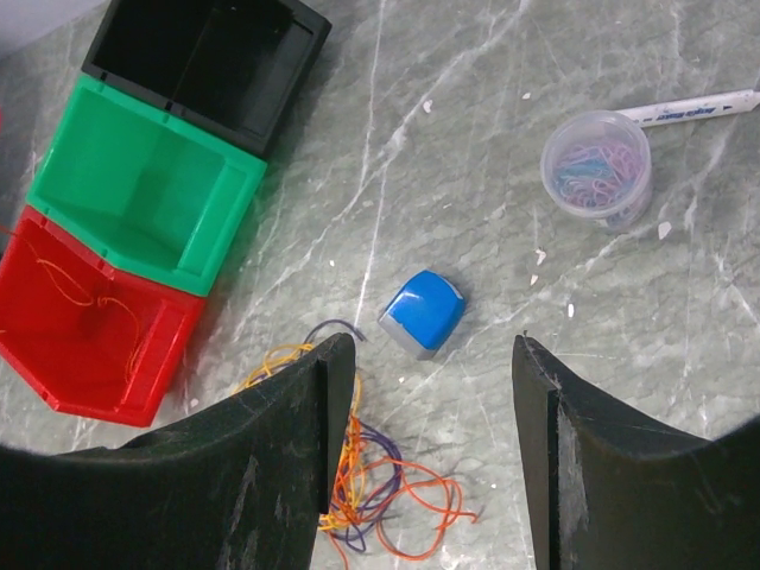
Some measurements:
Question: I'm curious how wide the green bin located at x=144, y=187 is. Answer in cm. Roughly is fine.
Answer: Best guess: 12 centimetres.

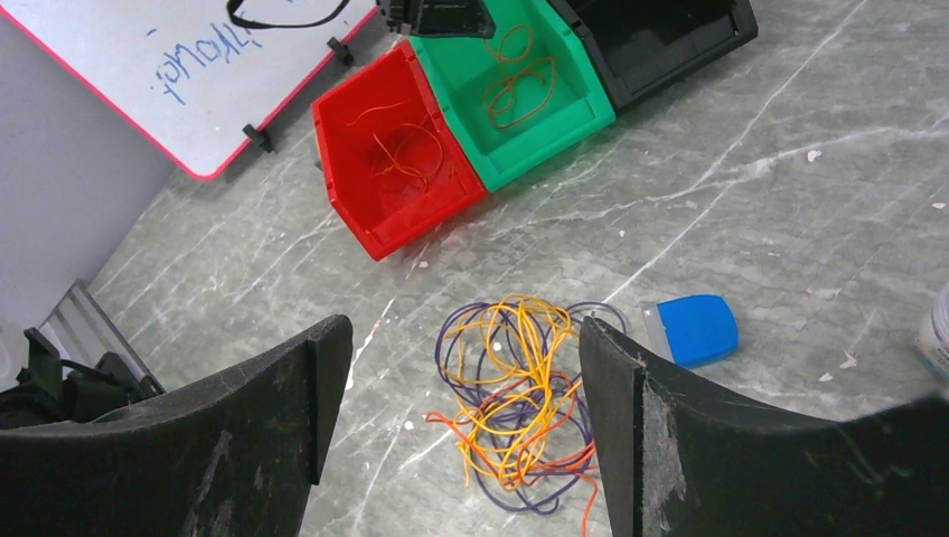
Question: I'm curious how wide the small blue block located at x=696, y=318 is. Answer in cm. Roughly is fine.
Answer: Best guess: 4 centimetres.

